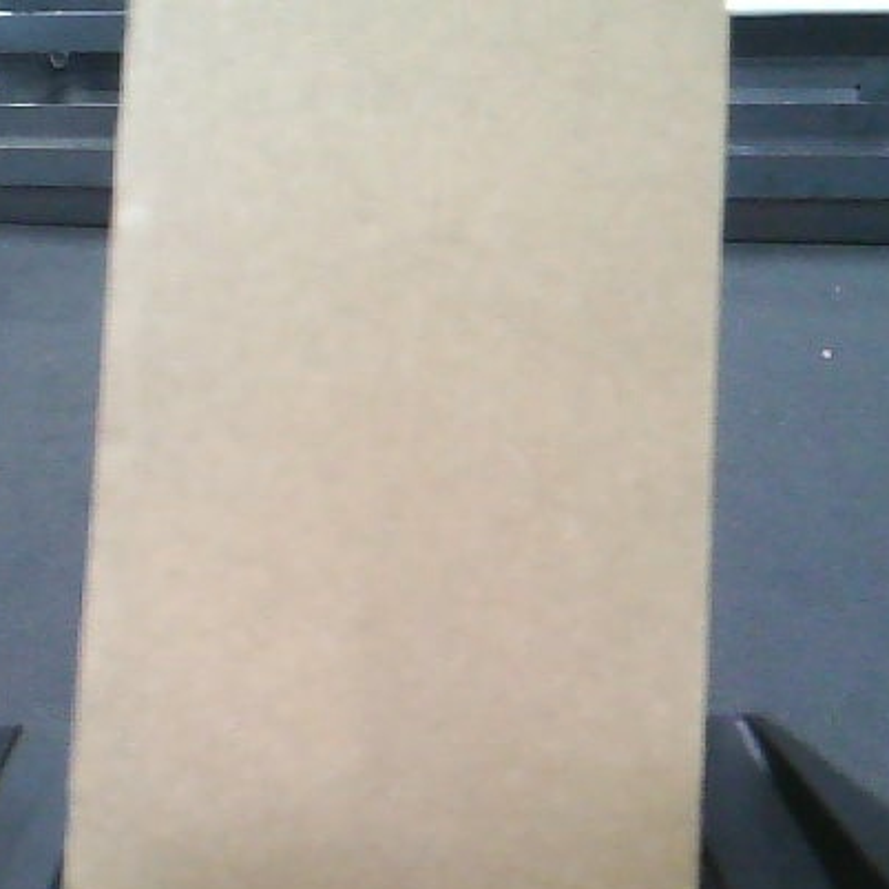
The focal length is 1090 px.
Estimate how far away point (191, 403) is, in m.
0.089
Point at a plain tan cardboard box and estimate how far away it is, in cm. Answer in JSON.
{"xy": [399, 507], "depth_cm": 8.8}
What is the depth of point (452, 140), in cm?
9.0
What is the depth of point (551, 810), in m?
0.086
